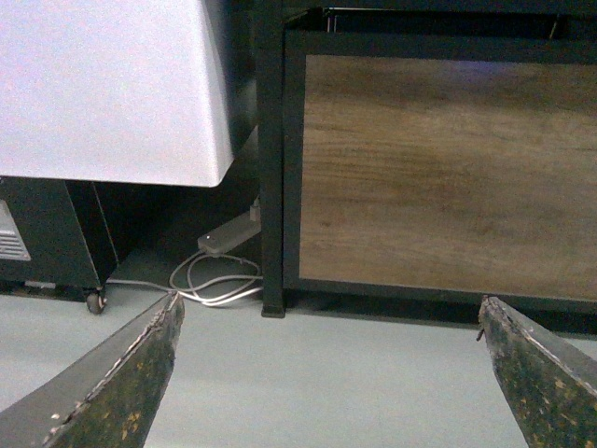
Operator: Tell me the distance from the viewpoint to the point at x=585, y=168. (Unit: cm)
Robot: 54.1 centimetres.
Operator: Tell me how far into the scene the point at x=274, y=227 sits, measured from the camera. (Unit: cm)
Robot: 66.8 centimetres.
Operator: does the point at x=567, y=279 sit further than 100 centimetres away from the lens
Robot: No.
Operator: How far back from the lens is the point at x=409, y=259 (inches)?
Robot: 26.0 inches.
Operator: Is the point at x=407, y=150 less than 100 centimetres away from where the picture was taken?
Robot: Yes.
